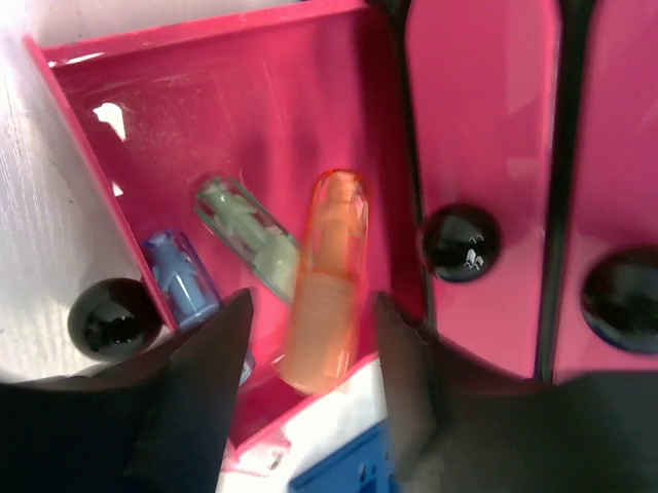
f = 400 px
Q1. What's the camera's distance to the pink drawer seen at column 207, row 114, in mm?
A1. 159 mm

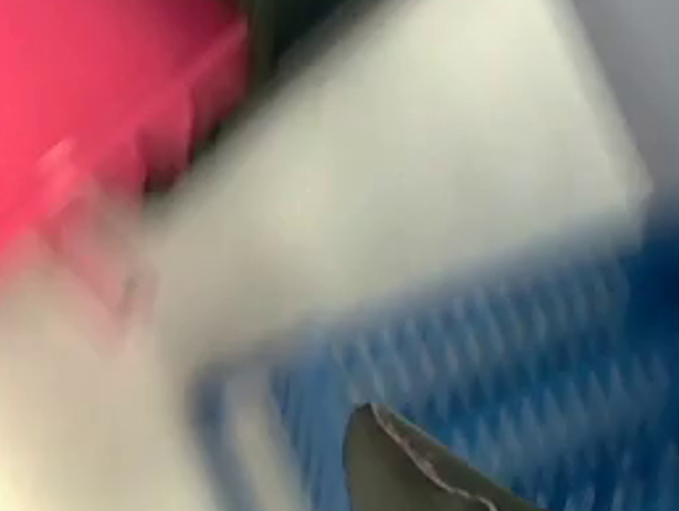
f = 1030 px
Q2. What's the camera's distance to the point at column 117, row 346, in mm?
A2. 450 mm

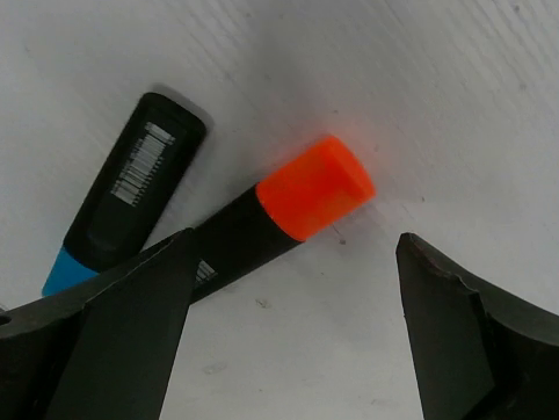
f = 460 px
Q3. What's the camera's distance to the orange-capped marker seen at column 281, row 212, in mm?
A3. 155 mm

